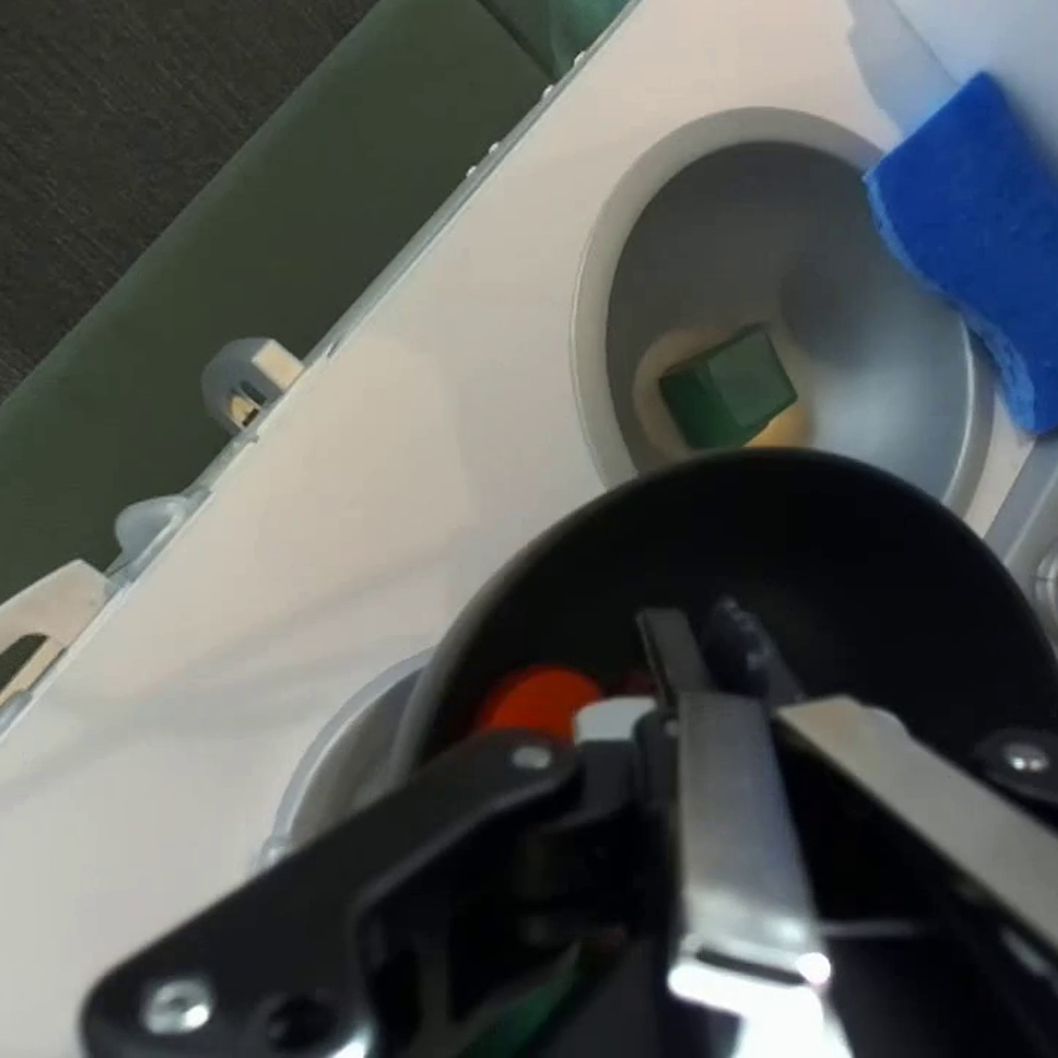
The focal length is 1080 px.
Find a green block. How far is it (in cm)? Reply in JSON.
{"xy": [726, 384], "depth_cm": 37.7}
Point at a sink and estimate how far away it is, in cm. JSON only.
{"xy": [870, 351], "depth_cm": 39.2}
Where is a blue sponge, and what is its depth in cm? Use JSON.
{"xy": [1010, 249], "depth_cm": 35.4}
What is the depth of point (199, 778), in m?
0.264
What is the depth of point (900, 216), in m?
0.347
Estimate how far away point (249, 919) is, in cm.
8.7
